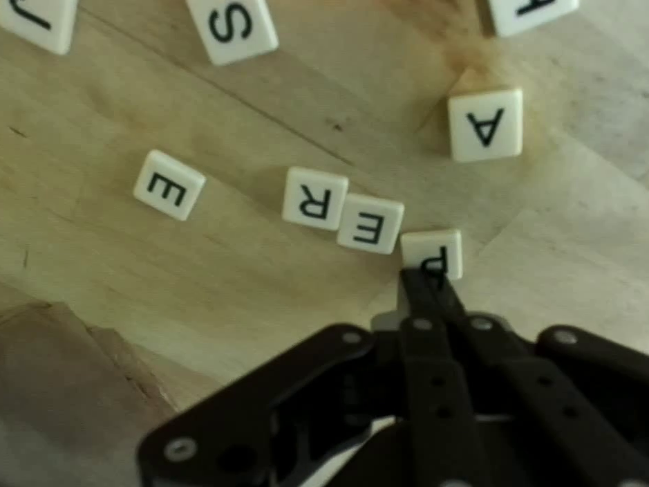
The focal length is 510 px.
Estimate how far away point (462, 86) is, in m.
0.14
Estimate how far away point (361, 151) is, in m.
0.15
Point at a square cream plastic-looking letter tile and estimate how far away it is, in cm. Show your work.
Location: (30, 21)
Edge pixels: (3, 27), (73, 27)
Span in the image = 73 - 3 = 70 px
Real span ≈ 1.9 cm
Distance = focal length · real span / span in the image = 510 · 1.9 / 70 = 13.8 cm
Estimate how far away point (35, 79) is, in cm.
15.0
